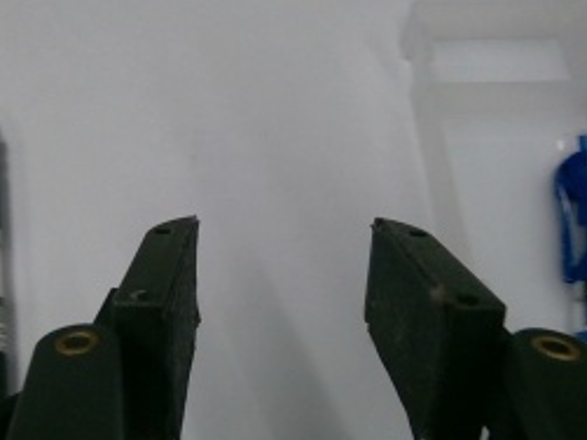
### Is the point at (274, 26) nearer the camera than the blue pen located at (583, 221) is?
Nope

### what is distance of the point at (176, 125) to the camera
~19.7cm

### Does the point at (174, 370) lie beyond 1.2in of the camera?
Yep

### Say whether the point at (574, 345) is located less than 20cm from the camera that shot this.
Yep

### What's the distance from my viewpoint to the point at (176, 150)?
~19.2cm

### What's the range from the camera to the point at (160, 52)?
~21.1cm

